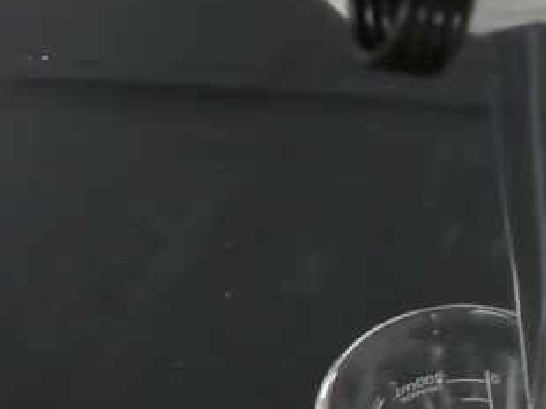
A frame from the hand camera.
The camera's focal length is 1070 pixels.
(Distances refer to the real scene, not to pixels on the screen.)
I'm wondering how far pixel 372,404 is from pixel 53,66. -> Approx. 15.4 in
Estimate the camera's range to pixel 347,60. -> Approx. 22.3 in
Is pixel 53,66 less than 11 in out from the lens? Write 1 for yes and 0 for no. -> 0
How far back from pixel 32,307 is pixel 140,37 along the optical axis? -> Approx. 6.3 in
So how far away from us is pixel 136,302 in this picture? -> Approx. 18.0 in
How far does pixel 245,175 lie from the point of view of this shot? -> Approx. 20.1 in
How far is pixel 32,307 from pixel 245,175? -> Approx. 4.6 in
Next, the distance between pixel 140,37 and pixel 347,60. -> Approx. 5.2 in
